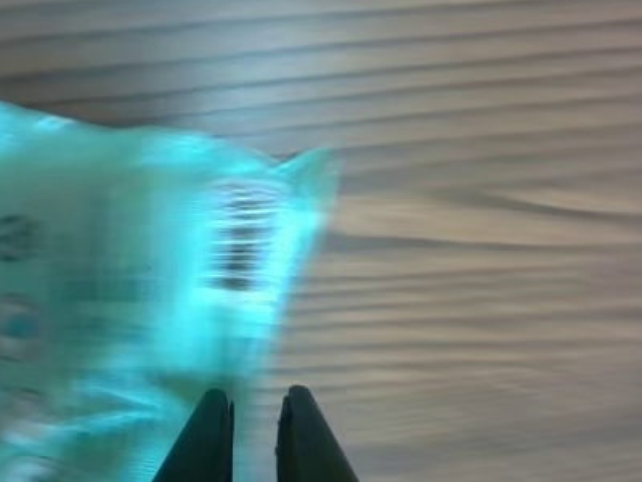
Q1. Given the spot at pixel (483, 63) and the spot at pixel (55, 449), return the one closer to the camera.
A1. The spot at pixel (55, 449).

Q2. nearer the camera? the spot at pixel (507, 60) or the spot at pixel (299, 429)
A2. The spot at pixel (299, 429).

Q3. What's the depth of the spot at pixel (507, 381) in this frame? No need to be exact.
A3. Approx. 16 cm.

